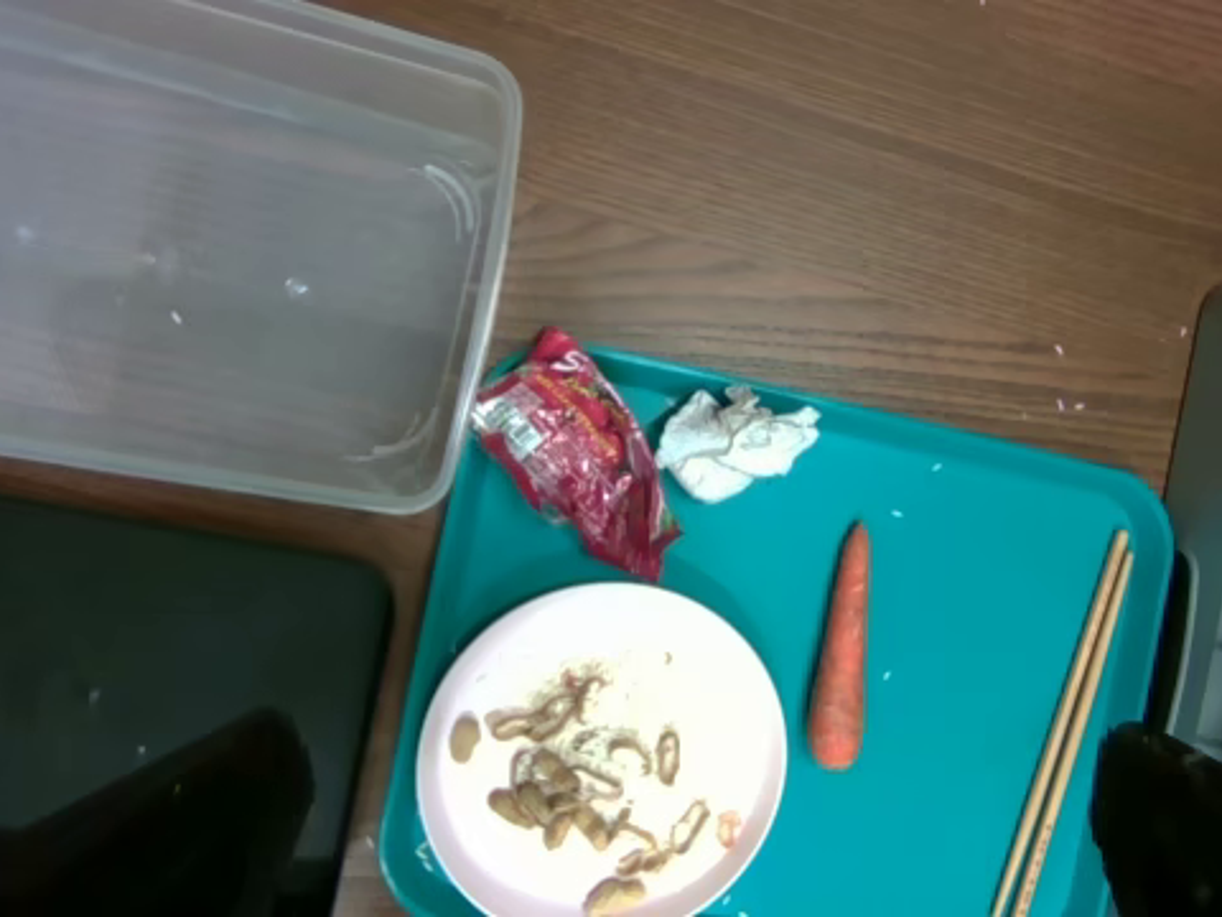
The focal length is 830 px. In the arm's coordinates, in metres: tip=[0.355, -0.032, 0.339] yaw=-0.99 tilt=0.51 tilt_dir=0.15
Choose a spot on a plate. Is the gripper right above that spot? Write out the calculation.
Plate: pixel (625, 632)
Where the gripper would land: (551, 528)
Gap right in the image ≈ 0.037 m
Gap up in the image ≈ -0.054 m
Image right, in the arm's axes = (cos(yaw), sin(yaw)) = (cos(-0.99), sin(-0.99)) = (0.549, -0.836)
Image up, in the arm's axes = (-sin(yaw), cos(yaw)) = (0.836, 0.549)
Move = gap right × image right + gap up × image up = 0.037 × (0.549, -0.836) + (-0.054) × (0.836, 0.549) = (-0.025, -0.061) m
Target = tip + move = (0.355, -0.032) + (-0.025, -0.061) = (0.330, -0.093) m
Distance to move = √((-0.025)² + (-0.061)²) = 0.066 m
Lined up (within 0.02 m)? 0.066 ≥ 0.02, so no
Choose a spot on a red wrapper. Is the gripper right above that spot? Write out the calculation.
Red wrapper: pixel (556, 429)
Where the gripper would land: (551, 528)
Gap right in the image ≈ 0.000 m
Gap up in the image ≈ 0.050 m
Image right, in the arm's axes = (cos(yaw), sin(yaw)) = (cos(-0.99), sin(-0.99)) = (0.549, -0.836)
Image up, in the arm's axes = (-sin(yaw), cos(yaw)) = (0.836, 0.549)
Move = gap right × image right + gap up × image up = 0.000 × (0.549, -0.836) + 0.050 × (0.836, 0.549) = (0.042, 0.027) m
Target = tip + move = (0.355, -0.032) + (0.042, 0.027) = (0.397, -0.005) m
Distance to move = √(0.042² + 0.027²) = 0.050 m
Lined up (within 0.02 m)? 0.050 ≥ 0.02, so no
